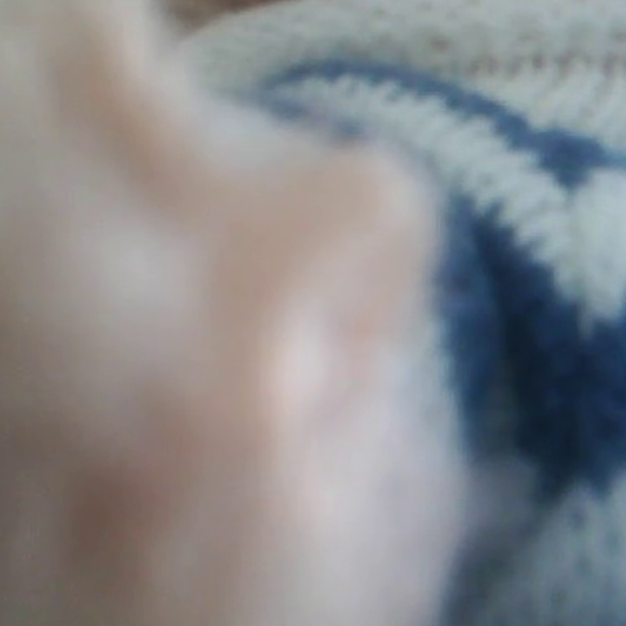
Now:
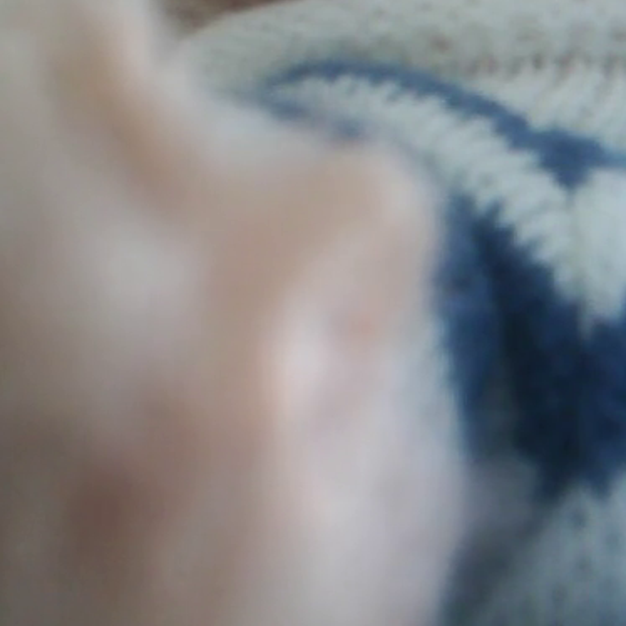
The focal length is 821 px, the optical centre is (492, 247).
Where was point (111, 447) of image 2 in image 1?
moved
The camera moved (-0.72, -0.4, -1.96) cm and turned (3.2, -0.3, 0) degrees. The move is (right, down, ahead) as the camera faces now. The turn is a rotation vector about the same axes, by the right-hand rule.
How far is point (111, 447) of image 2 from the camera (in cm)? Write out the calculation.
Same point in image 1: it moved, so can't triangulate
Depth by eye ≈ 6.0 cm
